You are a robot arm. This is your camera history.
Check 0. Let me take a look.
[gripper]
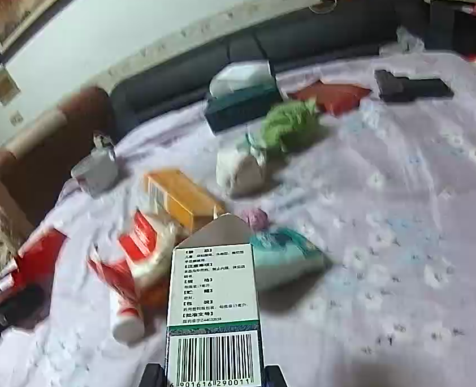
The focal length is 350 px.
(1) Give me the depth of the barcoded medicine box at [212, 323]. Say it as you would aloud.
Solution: Five inches.
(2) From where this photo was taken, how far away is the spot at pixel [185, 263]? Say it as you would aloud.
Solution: Five inches.
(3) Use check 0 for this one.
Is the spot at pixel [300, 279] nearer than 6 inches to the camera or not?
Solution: No.
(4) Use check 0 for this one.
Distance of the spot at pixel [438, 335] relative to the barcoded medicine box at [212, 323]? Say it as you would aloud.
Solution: Six inches.
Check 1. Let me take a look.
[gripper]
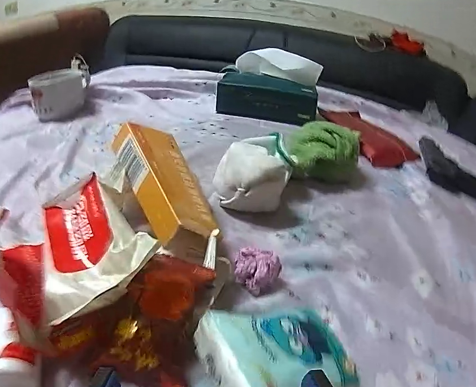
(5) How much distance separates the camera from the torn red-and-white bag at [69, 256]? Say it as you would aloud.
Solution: Six inches.
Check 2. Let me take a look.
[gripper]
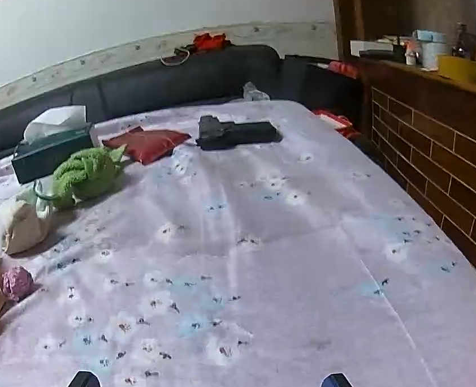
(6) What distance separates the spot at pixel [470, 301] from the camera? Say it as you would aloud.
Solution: Seven inches.
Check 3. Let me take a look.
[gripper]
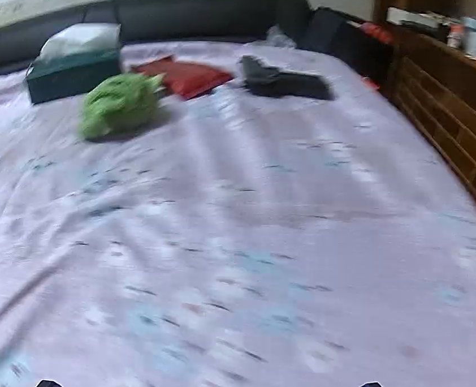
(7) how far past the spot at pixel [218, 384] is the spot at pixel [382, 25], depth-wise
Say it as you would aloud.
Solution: Forty-five inches.
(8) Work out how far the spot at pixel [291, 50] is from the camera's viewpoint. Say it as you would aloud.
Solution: Twenty-six inches.
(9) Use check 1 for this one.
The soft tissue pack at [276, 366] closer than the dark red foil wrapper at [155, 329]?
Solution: Yes.
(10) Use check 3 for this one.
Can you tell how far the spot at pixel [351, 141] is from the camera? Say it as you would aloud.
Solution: Fourteen inches.
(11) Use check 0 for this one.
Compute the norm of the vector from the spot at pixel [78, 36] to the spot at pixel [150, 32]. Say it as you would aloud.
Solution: Twenty-one inches.
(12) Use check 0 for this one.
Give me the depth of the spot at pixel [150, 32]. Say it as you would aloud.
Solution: Seventy-five inches.
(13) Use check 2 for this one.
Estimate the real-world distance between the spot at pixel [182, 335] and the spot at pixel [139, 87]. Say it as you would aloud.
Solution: Fifty-nine inches.
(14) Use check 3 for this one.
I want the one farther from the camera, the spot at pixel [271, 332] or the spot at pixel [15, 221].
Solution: The spot at pixel [15, 221].
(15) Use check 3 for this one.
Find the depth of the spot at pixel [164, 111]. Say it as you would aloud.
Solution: Sixteen inches.
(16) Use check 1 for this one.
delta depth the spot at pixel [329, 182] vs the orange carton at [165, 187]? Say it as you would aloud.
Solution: Six inches.
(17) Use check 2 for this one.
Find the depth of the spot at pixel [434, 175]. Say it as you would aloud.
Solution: Thirty-one inches.
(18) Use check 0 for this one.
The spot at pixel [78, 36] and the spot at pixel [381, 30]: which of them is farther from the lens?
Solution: The spot at pixel [78, 36].
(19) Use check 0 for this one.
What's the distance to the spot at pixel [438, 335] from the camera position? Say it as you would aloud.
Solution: Seven inches.
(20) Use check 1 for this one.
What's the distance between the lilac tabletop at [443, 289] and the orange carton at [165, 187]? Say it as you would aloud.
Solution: Nine inches.
